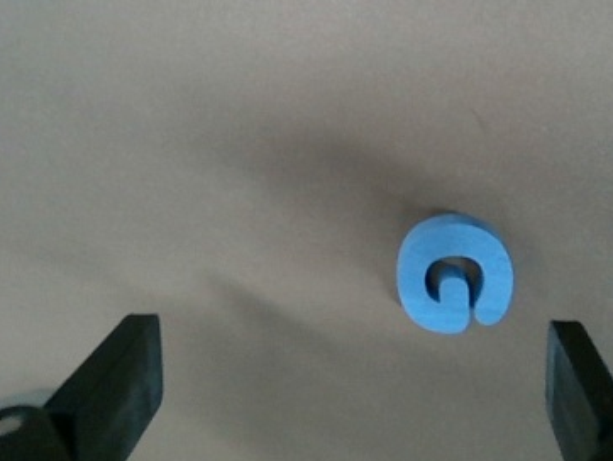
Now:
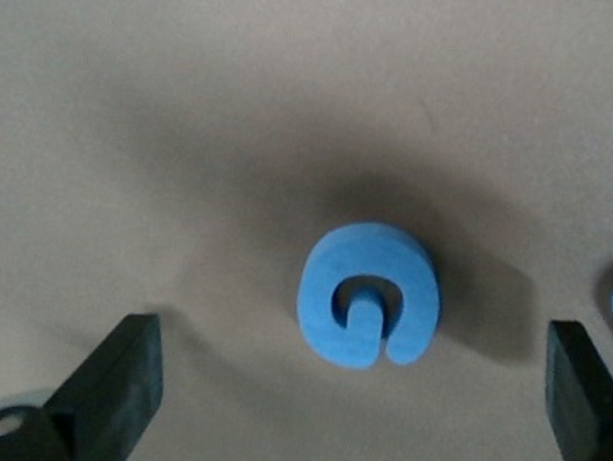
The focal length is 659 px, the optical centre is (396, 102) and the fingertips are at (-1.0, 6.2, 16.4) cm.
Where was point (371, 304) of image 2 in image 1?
[458, 279]
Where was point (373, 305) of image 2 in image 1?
[459, 280]
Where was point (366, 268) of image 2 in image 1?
[449, 250]
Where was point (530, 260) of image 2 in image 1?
[581, 224]
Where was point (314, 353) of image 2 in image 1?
[416, 325]
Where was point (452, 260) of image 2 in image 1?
[516, 231]
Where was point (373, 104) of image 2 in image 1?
[433, 118]
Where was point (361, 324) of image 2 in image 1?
[451, 297]
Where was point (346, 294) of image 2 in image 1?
[436, 273]
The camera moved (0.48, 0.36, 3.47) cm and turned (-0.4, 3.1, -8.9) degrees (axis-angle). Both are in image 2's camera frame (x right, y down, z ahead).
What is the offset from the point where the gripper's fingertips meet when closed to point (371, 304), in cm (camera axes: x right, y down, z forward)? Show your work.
In image 1: (458, 279)
Lens distortion: small
Corrected for the turn = (458, 279) rotated by (0.4, -3.1, 8.9) degrees = (395, 278)
Disparity in y = 278 − 304 = -26 px
Pixels from centre = 278 − 102 = 176 px
Depth = (focal length × move down − pixels from centre × move ahead) ÷ disparity = (659 × 0.36 − 176 × 3.47) ÷ (-26) = (237.24 − 610.72) ÷ (-26) = -373.48 ÷ (-26) = 14.4 cm
Right of the camera = (x − centre x) × depth ÷ focal length = (371 − 396) × 14.4 ÷ 659 = -0.5 cm
Down from the camera = (y − centre y) × depth ÷ focal length = (304 − 102) × 14.4 ÷ 659 = 4.4 cm
Offset = (right, down, depth) − fingertips = (-0.5, 4.4, 14.4) − (-1.0, 6.2, 16.4) = (0.5, -1.8, -2.0) cm
Would closing now pinch that exact spot? no
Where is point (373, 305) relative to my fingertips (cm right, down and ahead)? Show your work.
In image 1: (459, 280)
Lens distortion: small
Corrected for the turn = (459, 280) rotated by (0.4, -3.1, 8.9) degrees = (395, 279)
Disparity in y = 279 − 305 = -26 px
Pixels from centre = 279 − 102 = 177 px
Depth = (focal length × move down − pixels from centre × move ahead) ÷ disparity = (659 × 0.36 − 177 × 3.47) ÷ (-26) = (237.24 − 614.19) ÷ (-26) = -376.95 ÷ (-26) = 14.5 cm
Right of the camera = (x − centre x) × depth ÷ focal length = (373 − 396) × 14.5 ÷ 659 = -0.5 cm
Down from the camera = (y − centre y) × depth ÷ focal length = (305 − 102) × 14.5 ÷ 659 = 4.5 cm
Offset = (right, down, depth) − fingertips = (-0.5, 4.5, 14.5) − (-1.0, 6.2, 16.4) = (0.5, -1.7, -1.9) cm
Would closing now pinch that exact spot? no
